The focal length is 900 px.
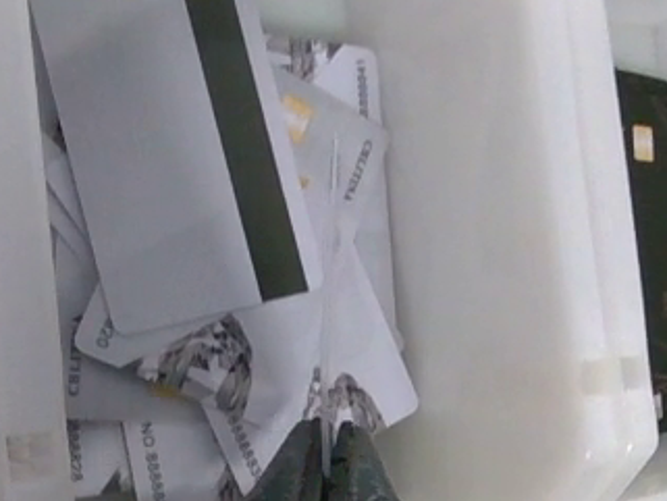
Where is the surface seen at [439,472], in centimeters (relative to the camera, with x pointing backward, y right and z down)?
(-22.5, 2.7, 5.7)

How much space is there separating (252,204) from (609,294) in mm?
87

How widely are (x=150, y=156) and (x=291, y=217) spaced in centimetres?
3.7

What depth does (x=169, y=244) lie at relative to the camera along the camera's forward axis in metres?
0.210

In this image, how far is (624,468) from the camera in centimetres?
18.6

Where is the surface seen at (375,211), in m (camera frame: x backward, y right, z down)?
(-0.240, 0.011, -0.010)

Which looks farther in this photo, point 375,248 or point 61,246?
point 375,248

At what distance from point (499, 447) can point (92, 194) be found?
10.9 centimetres

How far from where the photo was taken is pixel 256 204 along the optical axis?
222 millimetres

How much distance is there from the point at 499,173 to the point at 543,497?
72 millimetres

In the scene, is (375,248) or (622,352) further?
(375,248)

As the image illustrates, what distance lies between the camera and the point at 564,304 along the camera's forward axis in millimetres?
185

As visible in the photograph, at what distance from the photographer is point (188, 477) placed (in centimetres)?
20.7

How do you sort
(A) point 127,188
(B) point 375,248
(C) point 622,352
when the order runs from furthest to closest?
(B) point 375,248, (A) point 127,188, (C) point 622,352

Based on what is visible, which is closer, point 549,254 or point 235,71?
point 549,254

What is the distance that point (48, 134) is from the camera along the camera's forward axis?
205 millimetres

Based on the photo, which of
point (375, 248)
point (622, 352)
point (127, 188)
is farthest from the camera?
point (375, 248)

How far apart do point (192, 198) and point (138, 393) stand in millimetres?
47

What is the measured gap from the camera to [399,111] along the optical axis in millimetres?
237

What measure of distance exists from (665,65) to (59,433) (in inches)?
9.46

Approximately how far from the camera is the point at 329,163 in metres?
0.234

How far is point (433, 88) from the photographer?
0.224m

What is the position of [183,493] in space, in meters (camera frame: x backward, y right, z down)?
(-0.206, -0.035, 0.057)
